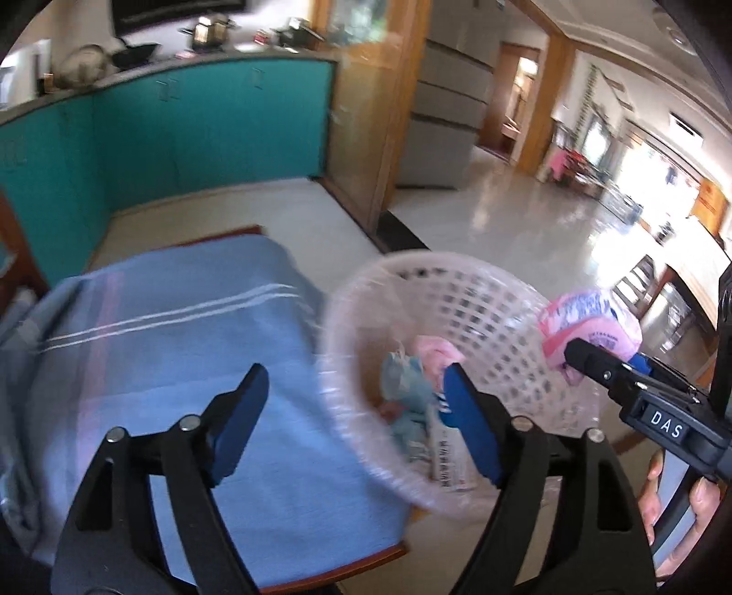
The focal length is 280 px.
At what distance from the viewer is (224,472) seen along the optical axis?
0.203ft

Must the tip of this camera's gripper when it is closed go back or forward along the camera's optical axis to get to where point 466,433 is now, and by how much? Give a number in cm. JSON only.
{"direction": "back", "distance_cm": 4.7}

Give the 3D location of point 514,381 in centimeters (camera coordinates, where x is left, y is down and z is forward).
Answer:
(-20.3, 11.0, 30.1)

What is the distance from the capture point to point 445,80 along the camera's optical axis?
1.226m

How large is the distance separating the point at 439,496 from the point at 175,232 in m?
1.354

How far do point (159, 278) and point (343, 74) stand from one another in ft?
4.530

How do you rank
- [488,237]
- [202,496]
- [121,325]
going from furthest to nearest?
[488,237], [121,325], [202,496]

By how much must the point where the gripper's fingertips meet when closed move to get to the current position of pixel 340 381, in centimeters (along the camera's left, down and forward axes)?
(0.8, 1.9, 3.9)

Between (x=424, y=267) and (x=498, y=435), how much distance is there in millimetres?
244

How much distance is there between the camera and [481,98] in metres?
1.377

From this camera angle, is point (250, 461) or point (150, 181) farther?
point (150, 181)

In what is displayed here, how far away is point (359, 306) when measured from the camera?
0.782 ft

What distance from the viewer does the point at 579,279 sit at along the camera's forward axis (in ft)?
4.485

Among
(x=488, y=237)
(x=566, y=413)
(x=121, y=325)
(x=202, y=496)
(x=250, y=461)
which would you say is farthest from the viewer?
(x=488, y=237)

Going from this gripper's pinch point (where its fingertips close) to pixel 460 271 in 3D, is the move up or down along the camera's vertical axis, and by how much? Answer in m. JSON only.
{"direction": "up", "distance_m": 0.062}

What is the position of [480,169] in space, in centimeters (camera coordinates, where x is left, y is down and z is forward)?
(-137.1, -136.1, 262.2)

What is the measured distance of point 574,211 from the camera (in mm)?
2503

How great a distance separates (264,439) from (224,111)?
147.0cm

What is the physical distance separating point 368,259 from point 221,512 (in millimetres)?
1025

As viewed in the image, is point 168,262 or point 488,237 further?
point 488,237

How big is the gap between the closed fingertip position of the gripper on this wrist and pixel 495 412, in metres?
0.071

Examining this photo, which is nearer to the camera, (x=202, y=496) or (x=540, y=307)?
(x=202, y=496)

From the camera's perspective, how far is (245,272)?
30.0cm

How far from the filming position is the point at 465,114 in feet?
4.729

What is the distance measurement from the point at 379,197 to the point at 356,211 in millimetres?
192

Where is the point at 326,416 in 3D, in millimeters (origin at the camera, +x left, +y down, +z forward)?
(20, 91, 195)

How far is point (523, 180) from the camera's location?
2.827 m
